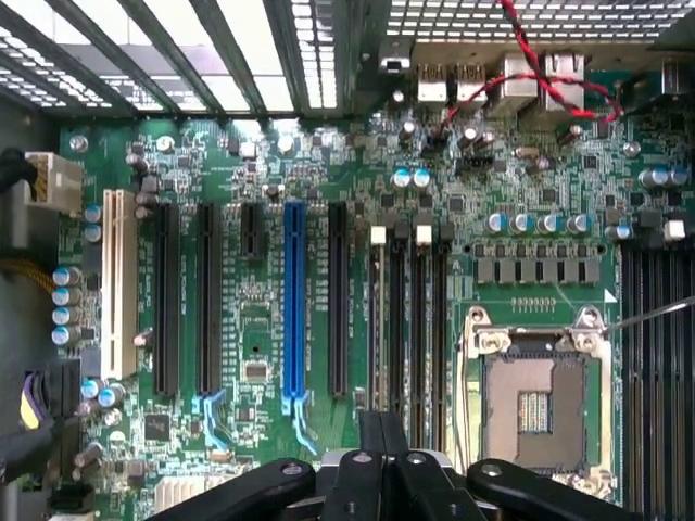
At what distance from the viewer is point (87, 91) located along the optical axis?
0.179 metres

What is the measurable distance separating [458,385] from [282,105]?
157 mm

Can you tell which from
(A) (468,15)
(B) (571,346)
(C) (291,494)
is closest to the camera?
(C) (291,494)

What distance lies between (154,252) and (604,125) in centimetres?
22.6

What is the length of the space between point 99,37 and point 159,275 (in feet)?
0.328

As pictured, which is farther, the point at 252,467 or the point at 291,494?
the point at 252,467

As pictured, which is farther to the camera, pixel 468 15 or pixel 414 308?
pixel 414 308

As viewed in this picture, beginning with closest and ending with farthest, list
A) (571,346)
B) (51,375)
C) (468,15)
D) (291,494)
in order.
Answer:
(291,494)
(468,15)
(51,375)
(571,346)

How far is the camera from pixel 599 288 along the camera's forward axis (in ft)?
0.687

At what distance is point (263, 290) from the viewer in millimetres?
208

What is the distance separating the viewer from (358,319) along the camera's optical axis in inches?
8.18

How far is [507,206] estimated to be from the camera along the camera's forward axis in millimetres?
210

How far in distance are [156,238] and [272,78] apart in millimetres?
89

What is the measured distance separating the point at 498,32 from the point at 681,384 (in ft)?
0.617

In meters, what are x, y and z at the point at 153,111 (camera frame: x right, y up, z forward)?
(-0.092, 0.074, 0.203)

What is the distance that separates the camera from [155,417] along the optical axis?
0.205m

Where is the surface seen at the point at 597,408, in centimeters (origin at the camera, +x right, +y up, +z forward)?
(12.4, -7.1, 20.8)

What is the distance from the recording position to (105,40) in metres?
0.140

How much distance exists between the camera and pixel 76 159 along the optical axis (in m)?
0.206

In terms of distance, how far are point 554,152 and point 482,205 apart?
4.5 cm

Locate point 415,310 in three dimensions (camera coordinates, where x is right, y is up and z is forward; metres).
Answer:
(0.033, -0.022, 0.207)

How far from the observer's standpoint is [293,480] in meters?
0.088

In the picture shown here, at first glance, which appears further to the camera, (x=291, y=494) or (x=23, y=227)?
(x=23, y=227)
